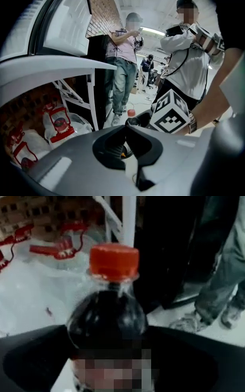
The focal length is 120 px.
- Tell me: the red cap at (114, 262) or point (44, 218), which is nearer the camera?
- The red cap at (114, 262).
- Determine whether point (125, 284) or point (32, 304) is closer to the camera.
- Point (125, 284).
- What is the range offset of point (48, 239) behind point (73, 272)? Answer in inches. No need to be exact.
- 14 inches.
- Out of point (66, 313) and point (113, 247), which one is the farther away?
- Point (66, 313).
